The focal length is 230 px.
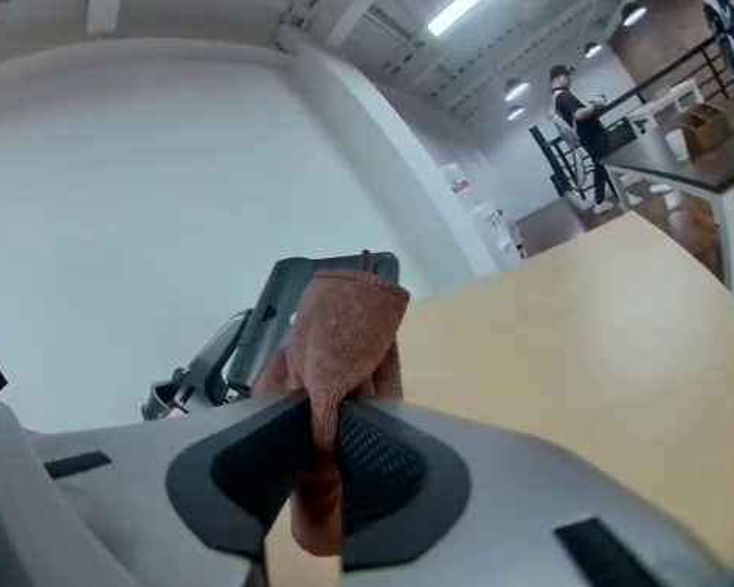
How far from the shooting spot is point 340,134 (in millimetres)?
1316

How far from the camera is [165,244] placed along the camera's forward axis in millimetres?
540

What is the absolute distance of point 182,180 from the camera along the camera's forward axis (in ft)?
2.00

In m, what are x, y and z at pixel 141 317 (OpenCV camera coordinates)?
(-0.600, 0.083, 0.458)

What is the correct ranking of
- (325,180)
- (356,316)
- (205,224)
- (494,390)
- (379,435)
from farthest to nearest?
1. (325,180)
2. (205,224)
3. (494,390)
4. (356,316)
5. (379,435)

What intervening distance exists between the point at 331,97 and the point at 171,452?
5.835 ft

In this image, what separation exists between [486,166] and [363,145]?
4.74m

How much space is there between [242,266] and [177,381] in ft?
1.99

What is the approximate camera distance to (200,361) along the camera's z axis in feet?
0.56

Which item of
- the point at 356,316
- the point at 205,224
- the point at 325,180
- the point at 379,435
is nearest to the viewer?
the point at 379,435

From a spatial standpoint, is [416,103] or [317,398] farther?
[416,103]

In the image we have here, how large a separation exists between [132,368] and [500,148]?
6.28m

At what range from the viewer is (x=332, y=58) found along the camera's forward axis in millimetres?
1236

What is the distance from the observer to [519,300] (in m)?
0.57

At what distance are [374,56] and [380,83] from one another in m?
0.58

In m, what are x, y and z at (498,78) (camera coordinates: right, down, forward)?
(2.894, -4.199, 3.379)

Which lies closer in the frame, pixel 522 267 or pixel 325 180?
pixel 522 267

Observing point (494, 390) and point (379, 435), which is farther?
point (494, 390)

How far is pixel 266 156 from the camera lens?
2.939ft

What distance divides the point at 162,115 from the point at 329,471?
1257 millimetres

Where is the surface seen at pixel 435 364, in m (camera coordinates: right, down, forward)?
(0.166, 0.170, 0.559)

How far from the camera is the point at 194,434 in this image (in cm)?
5.6

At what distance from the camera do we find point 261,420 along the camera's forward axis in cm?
7.1
